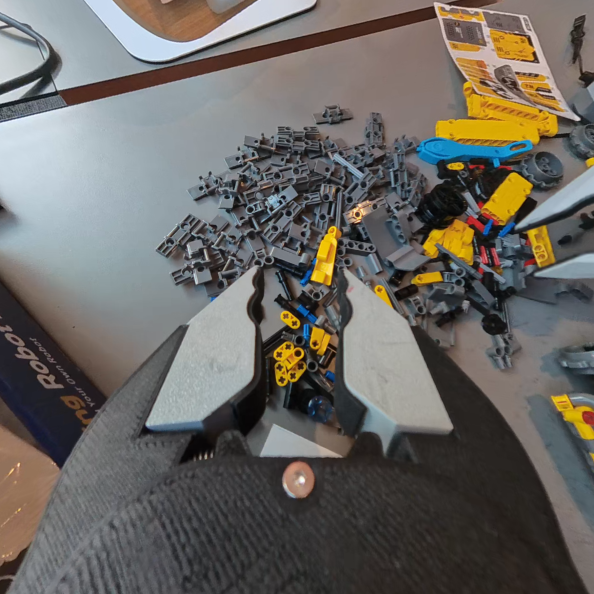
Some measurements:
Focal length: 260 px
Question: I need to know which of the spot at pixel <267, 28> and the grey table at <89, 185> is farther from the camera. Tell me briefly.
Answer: The more distant is the spot at pixel <267, 28>.

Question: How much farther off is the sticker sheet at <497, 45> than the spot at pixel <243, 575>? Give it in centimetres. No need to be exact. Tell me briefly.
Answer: It's 27 cm deeper.

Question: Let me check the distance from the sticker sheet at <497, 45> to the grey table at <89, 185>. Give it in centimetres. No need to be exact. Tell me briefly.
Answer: About 47 cm apart.

